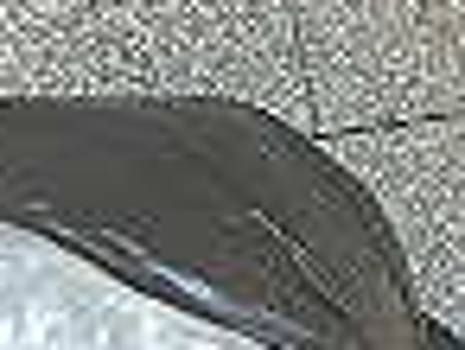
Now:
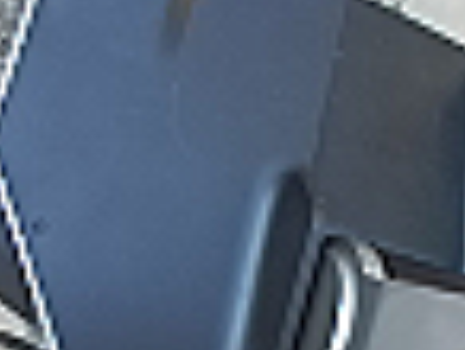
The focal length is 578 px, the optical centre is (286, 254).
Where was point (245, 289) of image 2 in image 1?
out of view
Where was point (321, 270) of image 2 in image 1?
out of view
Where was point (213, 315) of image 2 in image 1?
out of view
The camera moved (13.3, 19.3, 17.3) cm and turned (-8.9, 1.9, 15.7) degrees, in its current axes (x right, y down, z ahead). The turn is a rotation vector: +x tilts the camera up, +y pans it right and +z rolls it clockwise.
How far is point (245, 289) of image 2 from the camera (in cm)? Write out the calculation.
Match in image 1: out of view, so can't triangulate
Estimated depth ≈ 42.0 cm
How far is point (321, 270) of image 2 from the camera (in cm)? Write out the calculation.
Match in image 1: out of view, so can't triangulate
Estimated depth ≈ 40.7 cm
